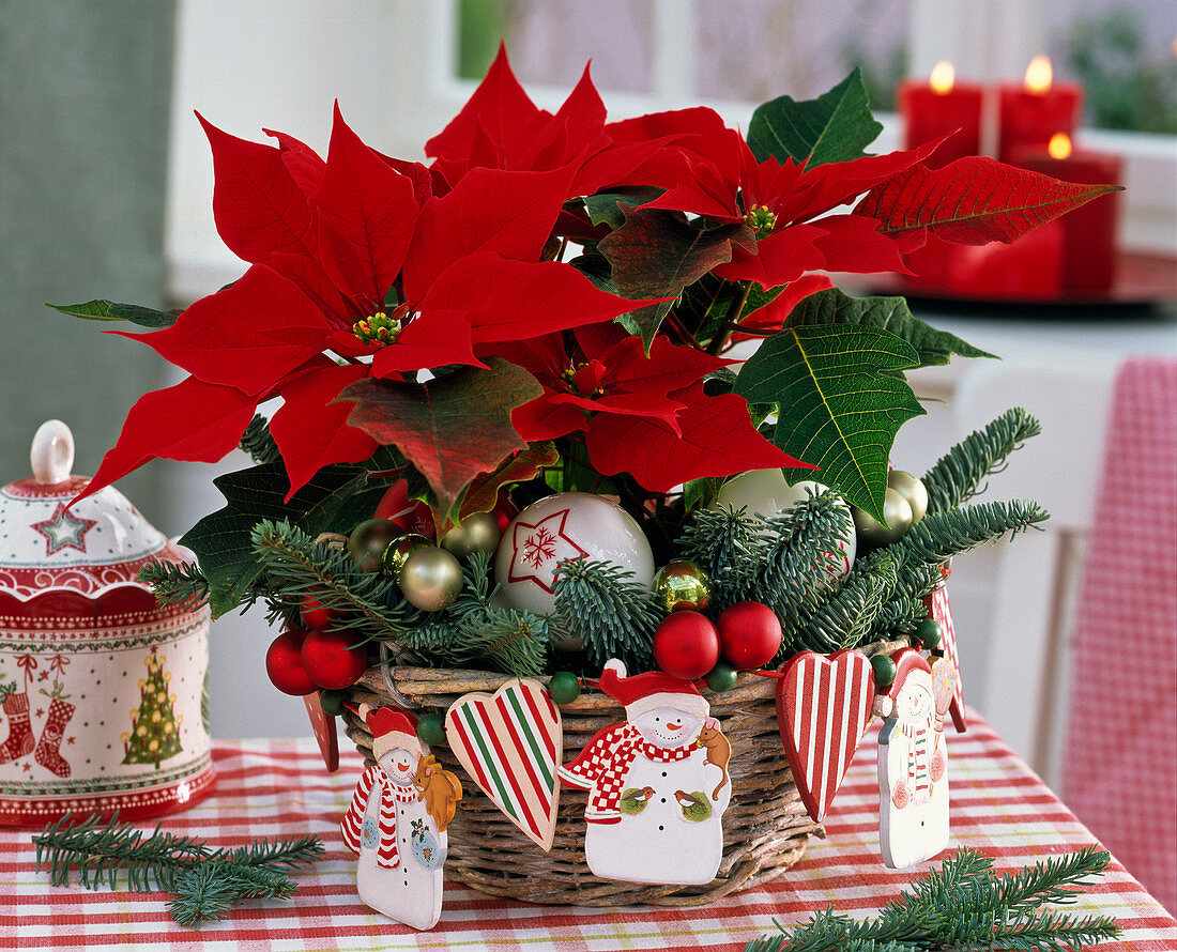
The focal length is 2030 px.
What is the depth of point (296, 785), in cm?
104.7
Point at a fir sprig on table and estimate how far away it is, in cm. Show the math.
Location: (966, 914)
Endpoints: (744, 949), (1104, 868)
Size in the image = √((1104 − 744)² + (949 − 868)²) = 369 px
Physical size ≈ 15.5 cm
Depth = focal length × physical size / size in the image = 2030 × 15.5 / 369 = 85.3 cm
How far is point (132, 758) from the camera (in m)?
0.97
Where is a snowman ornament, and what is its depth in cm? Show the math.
Location: (654, 784)
Endpoints: (651, 671), (656, 883)
Size in the image = √((656 − 651)² + (883 − 671)²) = 212 px
Physical size ≈ 8.8 cm
Depth = focal length × physical size / size in the image = 2030 × 8.8 / 212 = 84.3 cm
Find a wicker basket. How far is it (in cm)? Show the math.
Location: (565, 871)
Endpoints: (363, 753), (820, 824)
Size in the image = √((820 − 363)² + (824 − 753)²) = 462 px
Physical size ≈ 20.0 cm
Depth = focal length × physical size / size in the image = 2030 × 20.0 / 462 = 87.9 cm
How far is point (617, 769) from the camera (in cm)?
83.8
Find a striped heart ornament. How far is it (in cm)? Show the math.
Location: (513, 752)
Endpoints: (490, 694), (550, 848)
Size in the image = √((550 − 490)² + (848 − 694)²) = 165 px
Physical size ≈ 6.8 cm
Depth = focal length × physical size / size in the image = 2030 × 6.8 / 165 = 83.7 cm
